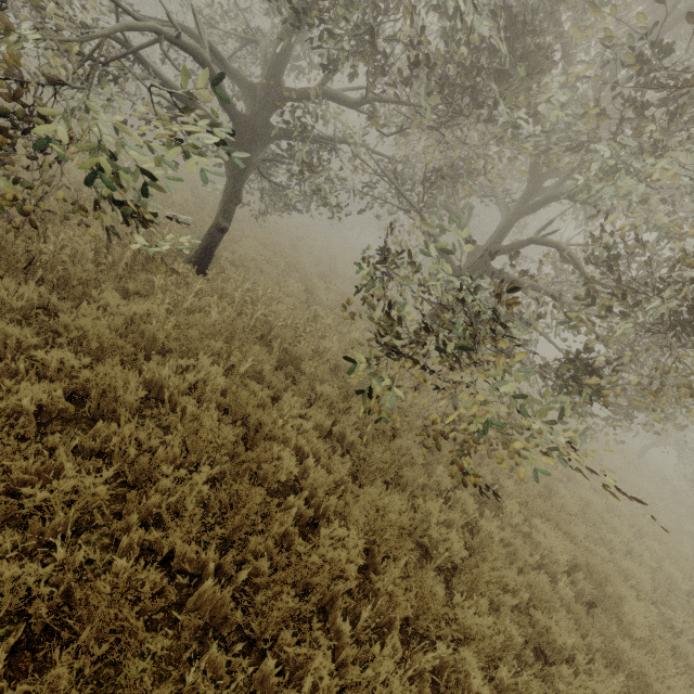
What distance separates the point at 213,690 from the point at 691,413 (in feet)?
17.9

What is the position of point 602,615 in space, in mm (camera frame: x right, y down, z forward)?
(4010, 4215, 5449)

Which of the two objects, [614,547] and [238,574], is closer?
[238,574]

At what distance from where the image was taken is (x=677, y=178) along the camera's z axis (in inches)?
128

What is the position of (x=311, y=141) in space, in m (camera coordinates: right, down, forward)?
(-0.74, -4.31, 7.28)

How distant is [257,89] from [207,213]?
764 centimetres

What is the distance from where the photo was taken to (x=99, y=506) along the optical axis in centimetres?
321

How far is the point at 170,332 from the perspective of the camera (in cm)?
518

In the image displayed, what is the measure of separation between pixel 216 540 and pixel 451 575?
132 inches

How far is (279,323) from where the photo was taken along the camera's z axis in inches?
297

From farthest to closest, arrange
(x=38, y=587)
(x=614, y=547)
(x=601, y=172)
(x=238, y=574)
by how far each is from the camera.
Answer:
(x=614, y=547), (x=601, y=172), (x=238, y=574), (x=38, y=587)

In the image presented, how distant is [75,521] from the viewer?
9.89 ft

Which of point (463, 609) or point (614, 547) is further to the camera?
point (614, 547)

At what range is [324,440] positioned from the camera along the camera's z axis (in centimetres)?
585

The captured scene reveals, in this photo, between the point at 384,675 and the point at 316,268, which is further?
the point at 316,268

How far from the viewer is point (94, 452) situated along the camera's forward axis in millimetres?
3535

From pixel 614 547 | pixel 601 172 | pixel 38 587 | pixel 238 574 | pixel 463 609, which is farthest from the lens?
pixel 614 547

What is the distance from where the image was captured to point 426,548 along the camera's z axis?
4.97 meters

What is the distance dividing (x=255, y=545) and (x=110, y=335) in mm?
3117

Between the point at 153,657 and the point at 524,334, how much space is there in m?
5.98

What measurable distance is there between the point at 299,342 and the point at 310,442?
9.78ft

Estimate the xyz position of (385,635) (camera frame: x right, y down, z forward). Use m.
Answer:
(0.40, 2.98, 3.58)

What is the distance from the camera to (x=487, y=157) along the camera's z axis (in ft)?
18.8
